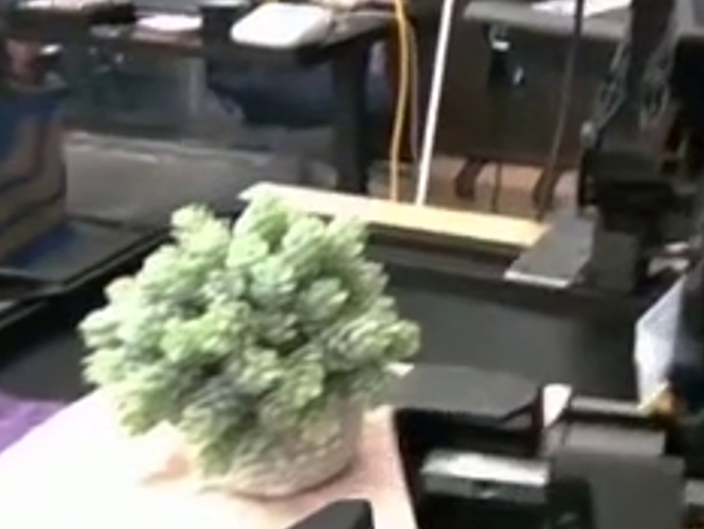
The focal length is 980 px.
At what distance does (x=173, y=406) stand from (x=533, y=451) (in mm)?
247

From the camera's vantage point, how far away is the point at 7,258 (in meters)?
3.163

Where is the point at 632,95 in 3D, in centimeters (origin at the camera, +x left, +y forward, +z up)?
(-17.8, 61.3, 10.7)

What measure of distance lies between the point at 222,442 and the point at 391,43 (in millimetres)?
2234

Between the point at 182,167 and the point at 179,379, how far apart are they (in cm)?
335.9

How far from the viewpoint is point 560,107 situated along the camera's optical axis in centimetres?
116.3

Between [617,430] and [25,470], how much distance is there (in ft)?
1.256

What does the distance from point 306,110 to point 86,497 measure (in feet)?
8.932

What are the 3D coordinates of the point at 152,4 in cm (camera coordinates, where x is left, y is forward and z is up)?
(46.6, 259.3, 62.4)

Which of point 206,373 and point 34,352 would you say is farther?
point 34,352

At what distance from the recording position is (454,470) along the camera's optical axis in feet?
0.746

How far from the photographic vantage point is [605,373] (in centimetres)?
62.2

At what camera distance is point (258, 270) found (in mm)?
445

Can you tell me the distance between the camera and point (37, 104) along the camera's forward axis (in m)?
3.264

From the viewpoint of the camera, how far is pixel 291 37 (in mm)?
2239

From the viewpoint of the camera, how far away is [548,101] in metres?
1.205

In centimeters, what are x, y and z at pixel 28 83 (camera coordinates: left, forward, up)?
(94.1, 321.8, 52.8)

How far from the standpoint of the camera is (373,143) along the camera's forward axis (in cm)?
263.0

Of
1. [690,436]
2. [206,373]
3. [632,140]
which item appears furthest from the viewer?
[632,140]

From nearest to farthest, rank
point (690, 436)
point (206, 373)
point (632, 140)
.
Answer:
point (690, 436) → point (206, 373) → point (632, 140)

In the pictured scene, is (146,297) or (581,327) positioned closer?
(146,297)

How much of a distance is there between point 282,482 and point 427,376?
0.272 metres
